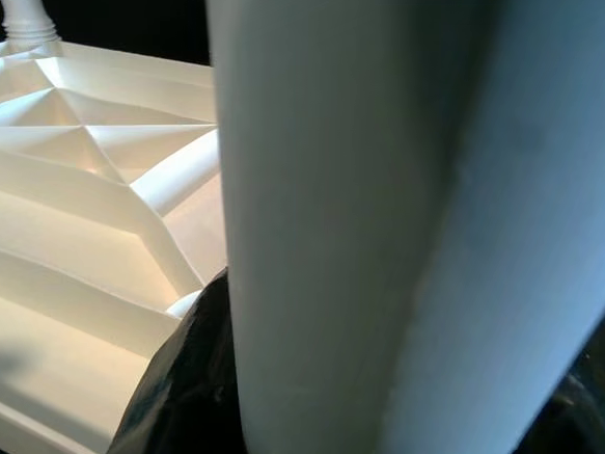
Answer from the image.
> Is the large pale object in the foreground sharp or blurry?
Blurry
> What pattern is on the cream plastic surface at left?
Raised crisscrossing ribs
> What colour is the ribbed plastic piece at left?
Cream or off-white
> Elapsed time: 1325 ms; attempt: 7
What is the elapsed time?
1325 ms
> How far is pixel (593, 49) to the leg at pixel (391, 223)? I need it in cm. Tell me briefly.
2.5 cm or so.
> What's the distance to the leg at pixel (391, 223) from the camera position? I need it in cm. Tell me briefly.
Close to 4.7 cm.
